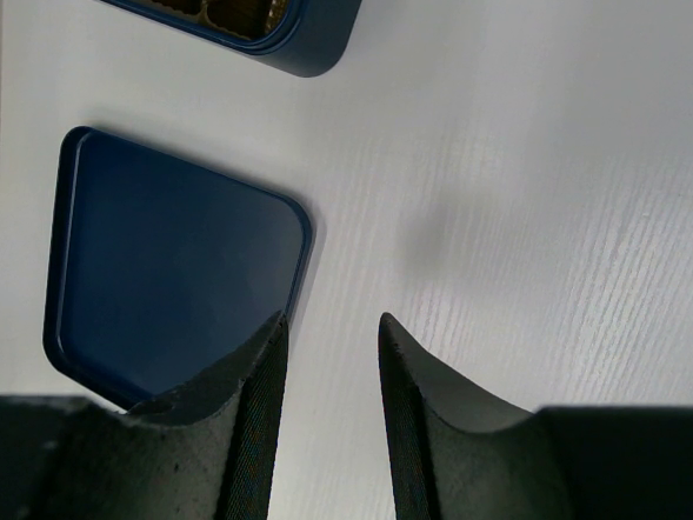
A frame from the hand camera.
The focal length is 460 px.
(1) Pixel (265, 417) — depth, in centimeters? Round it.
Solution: About 10 cm from the camera.
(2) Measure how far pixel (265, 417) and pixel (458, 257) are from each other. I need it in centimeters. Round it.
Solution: About 16 cm.
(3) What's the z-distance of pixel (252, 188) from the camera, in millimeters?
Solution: The camera is 267 mm from pixel (252, 188).
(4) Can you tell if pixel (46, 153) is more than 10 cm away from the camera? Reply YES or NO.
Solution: YES
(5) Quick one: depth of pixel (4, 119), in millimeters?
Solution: 326 mm.
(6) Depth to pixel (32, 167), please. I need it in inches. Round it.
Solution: Approximately 13 in.
